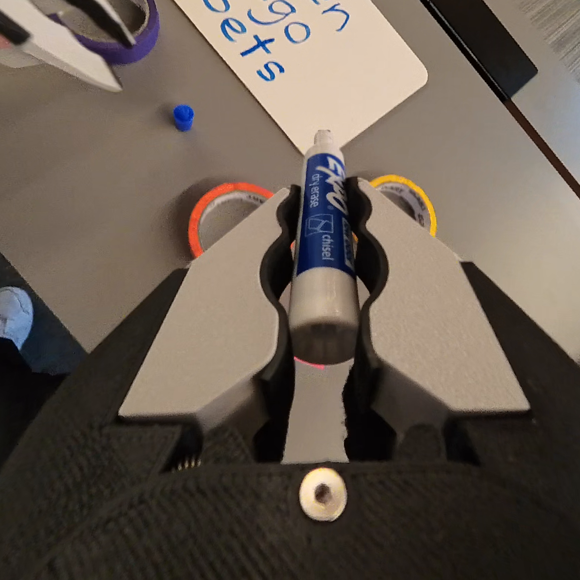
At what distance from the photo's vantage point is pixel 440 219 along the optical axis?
0.451 metres

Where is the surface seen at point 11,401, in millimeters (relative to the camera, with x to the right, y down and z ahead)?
(-254, 95, 421)

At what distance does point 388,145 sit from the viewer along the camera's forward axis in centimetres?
44.3

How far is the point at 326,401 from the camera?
0.398 meters

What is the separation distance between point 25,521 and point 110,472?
1.0 centimetres

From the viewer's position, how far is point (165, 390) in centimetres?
7.4

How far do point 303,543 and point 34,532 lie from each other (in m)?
0.035

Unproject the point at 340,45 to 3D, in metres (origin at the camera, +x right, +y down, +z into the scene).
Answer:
(0.065, -0.307, 0.438)

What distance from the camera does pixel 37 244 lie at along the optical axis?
348mm

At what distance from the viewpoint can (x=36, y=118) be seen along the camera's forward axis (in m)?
0.353

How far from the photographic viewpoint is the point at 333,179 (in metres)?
0.130

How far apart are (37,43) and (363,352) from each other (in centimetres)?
27.7

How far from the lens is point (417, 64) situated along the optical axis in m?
0.464

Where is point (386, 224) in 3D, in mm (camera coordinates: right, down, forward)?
(28, -19, 106)

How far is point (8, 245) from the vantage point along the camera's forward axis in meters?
0.343

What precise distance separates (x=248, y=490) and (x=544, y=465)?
0.042 meters
